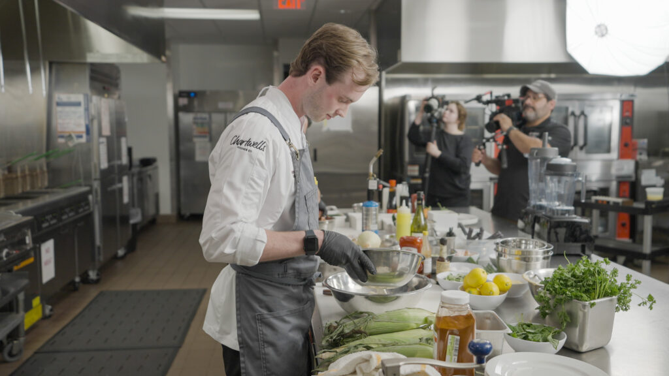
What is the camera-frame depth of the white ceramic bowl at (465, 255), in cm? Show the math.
Edge pixels: (448, 256), (479, 258)
Physical span across the line of sight ≈ 13.1 cm
Span in pixels = √((479 − 448)² + (258 − 256)²) = 31 px
Focal length ≈ 530 px
Distance = focal length × physical span ÷ span in pixels = 530 × 13.1 ÷ 31 = 224.0 cm
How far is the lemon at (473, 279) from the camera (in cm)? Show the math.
Edge pixels: (463, 286), (486, 272)
Physical span across the line of sight ≈ 8.7 cm
Span in pixels = √((486 − 463)² + (286 − 272)²) = 27 px
Distance = focal length × physical span ÷ span in pixels = 530 × 8.7 ÷ 27 = 170.8 cm
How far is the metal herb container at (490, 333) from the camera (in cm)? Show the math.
Edge pixels: (473, 310), (501, 354)
Physical span across the line of sight ≈ 13.3 cm
Span in pixels = √((501 − 473)² + (354 − 310)²) = 52 px
Distance = focal length × physical span ÷ span in pixels = 530 × 13.3 ÷ 52 = 135.6 cm
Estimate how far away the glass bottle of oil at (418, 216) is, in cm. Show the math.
Edge pixels: (419, 191), (419, 236)
Physical span across the line of sight ≈ 22.9 cm
Span in pixels = 236 − 191 = 45 px
Distance = focal length × physical span ÷ span in pixels = 530 × 22.9 ÷ 45 = 269.7 cm
